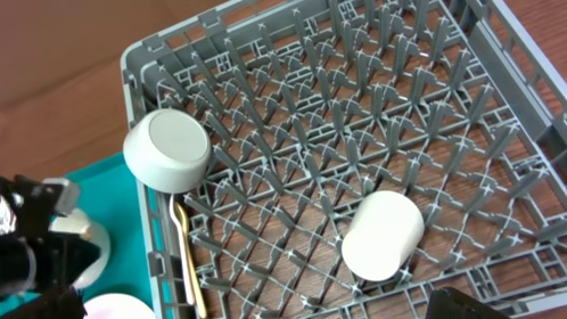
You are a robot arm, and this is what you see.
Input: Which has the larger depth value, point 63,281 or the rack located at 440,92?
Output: The rack located at 440,92 is deeper.
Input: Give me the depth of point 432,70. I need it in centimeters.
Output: The depth is 53.4 centimeters.
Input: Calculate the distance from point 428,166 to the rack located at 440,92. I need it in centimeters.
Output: Just about 10.5 centimeters.
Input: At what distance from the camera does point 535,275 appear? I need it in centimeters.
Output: Estimated at 42.0 centimeters.
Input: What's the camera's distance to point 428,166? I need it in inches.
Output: I'd estimate 19.0 inches.
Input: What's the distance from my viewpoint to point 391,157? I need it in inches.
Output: It's roughly 19.7 inches from the lens.
